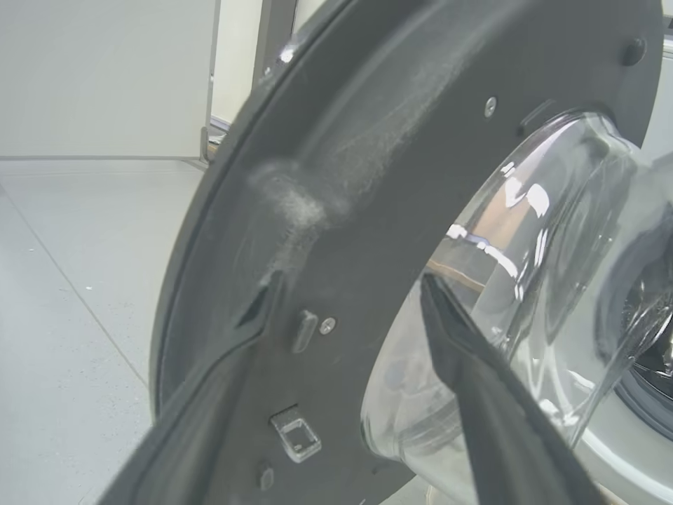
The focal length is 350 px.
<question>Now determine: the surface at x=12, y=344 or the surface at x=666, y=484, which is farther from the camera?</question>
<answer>surface at x=12, y=344</answer>
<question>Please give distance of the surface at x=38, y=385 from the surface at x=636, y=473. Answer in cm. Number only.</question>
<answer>101.8</answer>
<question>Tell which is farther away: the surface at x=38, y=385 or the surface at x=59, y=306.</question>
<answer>surface at x=59, y=306</answer>
